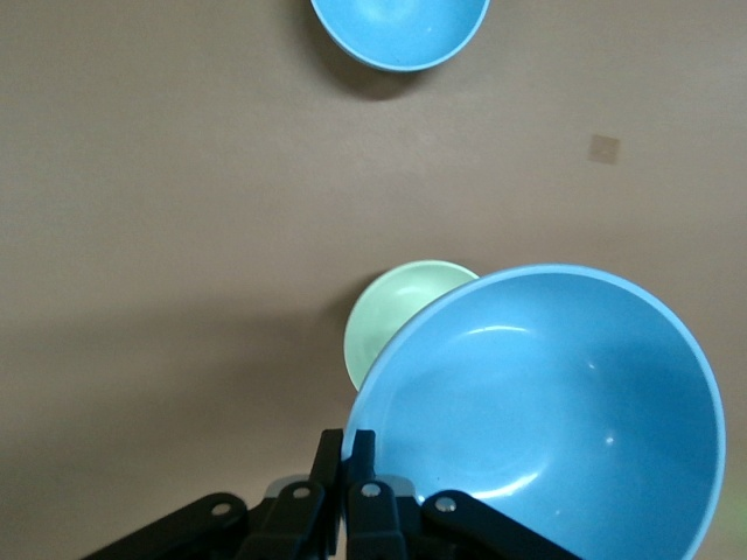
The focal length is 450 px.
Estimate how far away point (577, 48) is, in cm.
39.9
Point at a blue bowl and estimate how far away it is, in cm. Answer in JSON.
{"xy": [545, 391], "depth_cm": 17.7}
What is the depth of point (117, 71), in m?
0.337
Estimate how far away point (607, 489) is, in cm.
16.5
